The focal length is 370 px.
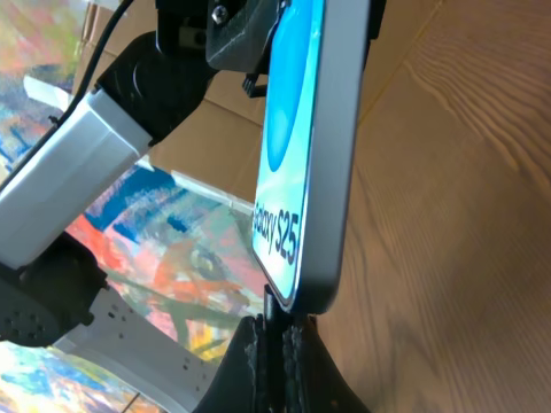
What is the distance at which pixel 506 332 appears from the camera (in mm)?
325

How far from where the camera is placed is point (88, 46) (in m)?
0.747

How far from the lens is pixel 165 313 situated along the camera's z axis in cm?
121.7

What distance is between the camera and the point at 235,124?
846 millimetres

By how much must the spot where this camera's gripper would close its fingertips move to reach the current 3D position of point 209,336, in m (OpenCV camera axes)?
(-0.224, 0.412, 1.176)

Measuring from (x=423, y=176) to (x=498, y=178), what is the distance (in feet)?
0.436

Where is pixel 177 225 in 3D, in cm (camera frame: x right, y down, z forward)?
(-27.1, 5.2, 101.6)

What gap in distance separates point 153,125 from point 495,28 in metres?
0.499

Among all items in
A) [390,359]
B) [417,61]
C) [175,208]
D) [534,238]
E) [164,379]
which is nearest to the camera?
[534,238]

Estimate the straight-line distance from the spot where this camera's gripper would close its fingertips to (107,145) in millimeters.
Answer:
216

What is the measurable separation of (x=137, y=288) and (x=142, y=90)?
3.386 feet

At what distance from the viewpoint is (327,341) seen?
58.6cm

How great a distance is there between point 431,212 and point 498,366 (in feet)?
0.677

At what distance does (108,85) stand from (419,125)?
490 millimetres

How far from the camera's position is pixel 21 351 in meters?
1.368

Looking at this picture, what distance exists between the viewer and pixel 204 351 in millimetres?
1314

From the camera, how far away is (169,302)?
118.5 centimetres

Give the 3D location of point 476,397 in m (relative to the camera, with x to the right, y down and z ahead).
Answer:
(0.173, 0.164, 0.324)

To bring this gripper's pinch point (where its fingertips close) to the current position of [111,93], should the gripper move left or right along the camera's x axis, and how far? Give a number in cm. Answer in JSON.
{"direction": "left", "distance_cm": 10.7}

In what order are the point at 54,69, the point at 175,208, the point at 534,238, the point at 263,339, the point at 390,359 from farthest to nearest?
the point at 175,208
the point at 54,69
the point at 390,359
the point at 534,238
the point at 263,339

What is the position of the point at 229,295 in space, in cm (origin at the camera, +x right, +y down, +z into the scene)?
(-14.6, 27.7, 116.0)

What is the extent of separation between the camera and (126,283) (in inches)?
45.02

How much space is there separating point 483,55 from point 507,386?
418mm

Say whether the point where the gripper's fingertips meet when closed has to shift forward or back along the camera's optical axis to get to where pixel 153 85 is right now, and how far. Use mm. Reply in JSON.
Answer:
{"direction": "forward", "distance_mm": 147}

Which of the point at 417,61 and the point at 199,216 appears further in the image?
the point at 199,216

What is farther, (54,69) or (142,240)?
(142,240)

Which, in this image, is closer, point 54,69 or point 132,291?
point 54,69
